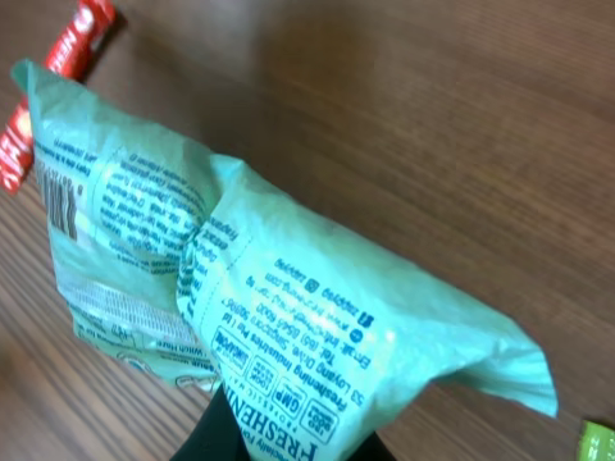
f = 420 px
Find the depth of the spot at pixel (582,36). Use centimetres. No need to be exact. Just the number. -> 18
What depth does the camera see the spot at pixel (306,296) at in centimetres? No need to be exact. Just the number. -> 7
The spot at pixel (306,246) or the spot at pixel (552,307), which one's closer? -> spot at pixel (306,246)
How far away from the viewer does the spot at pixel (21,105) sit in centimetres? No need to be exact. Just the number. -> 28
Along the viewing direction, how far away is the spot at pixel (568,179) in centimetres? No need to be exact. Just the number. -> 18
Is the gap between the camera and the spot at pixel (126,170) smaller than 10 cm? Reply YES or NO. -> YES
